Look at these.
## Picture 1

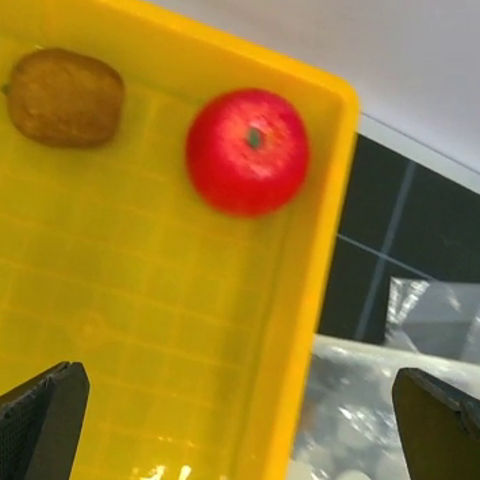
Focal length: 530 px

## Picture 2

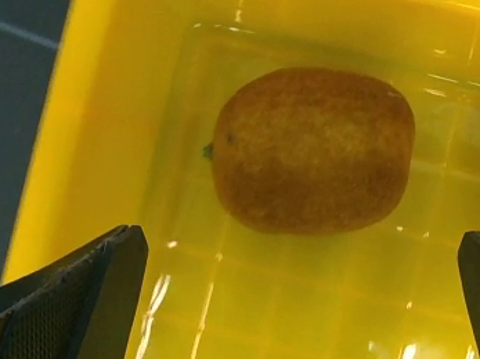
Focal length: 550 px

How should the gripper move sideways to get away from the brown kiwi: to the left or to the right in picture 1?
Right
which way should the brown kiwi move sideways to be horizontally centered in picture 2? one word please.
Left
